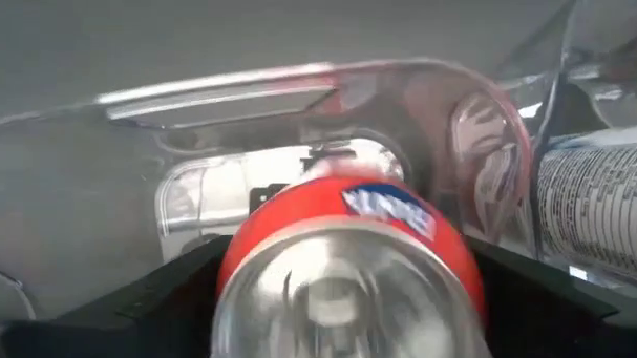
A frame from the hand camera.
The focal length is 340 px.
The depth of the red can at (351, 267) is 72 mm.
